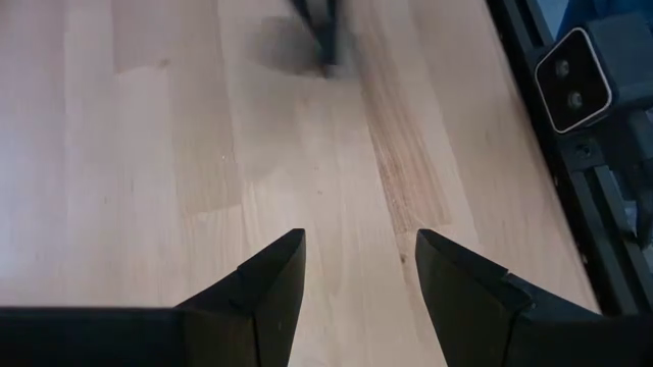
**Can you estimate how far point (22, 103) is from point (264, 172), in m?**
0.231

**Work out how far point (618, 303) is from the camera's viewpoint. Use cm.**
17.2

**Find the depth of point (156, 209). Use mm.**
234

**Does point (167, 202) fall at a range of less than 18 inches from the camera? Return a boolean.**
True

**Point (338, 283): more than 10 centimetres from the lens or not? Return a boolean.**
True

